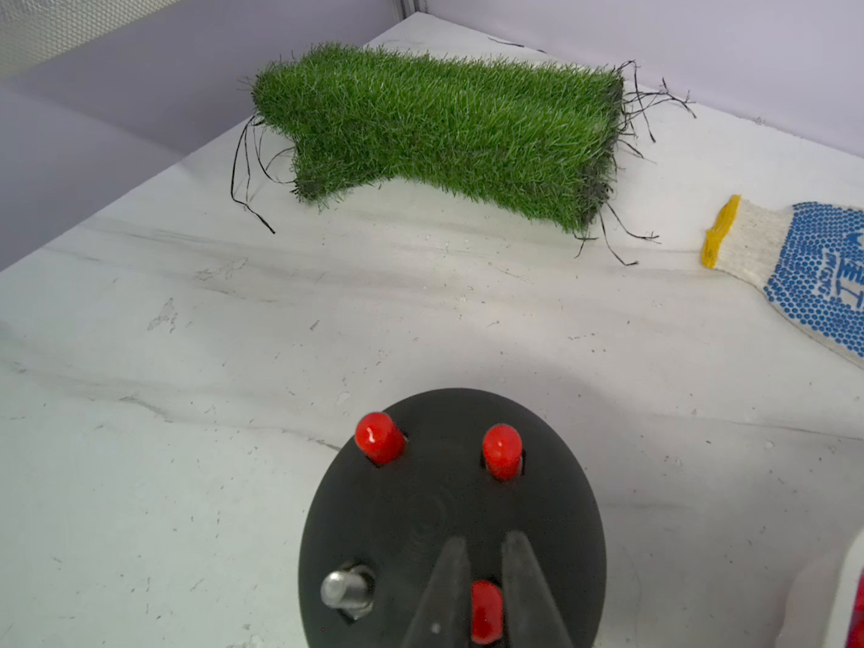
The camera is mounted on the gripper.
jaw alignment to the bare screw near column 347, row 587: Left: 3.7 cm, down: 2.0 cm.
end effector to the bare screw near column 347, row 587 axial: 0.6 cm.
